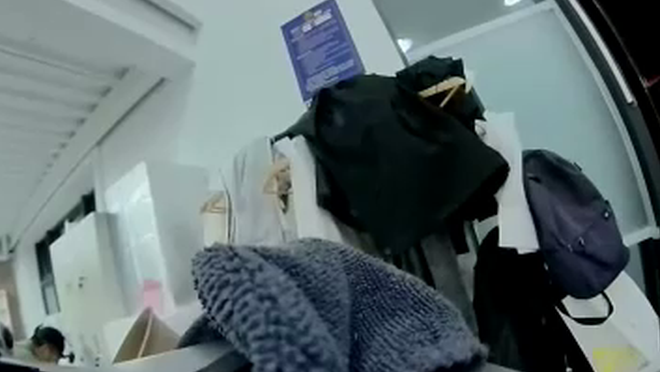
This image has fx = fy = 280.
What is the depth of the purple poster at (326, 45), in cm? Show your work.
Physical span: about 28.3 cm
Endpoints: (292, 61), (351, 35)
Span in pixels = sqrt((351 - 292)^2 + (61 - 35)^2) = 64 px
Distance from the camera = focal length * physical span / span in pixels = 280 * 28.3 / 64 = 123.8 cm
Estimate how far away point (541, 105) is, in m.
1.064
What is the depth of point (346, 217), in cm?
73.0
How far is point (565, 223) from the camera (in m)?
0.518
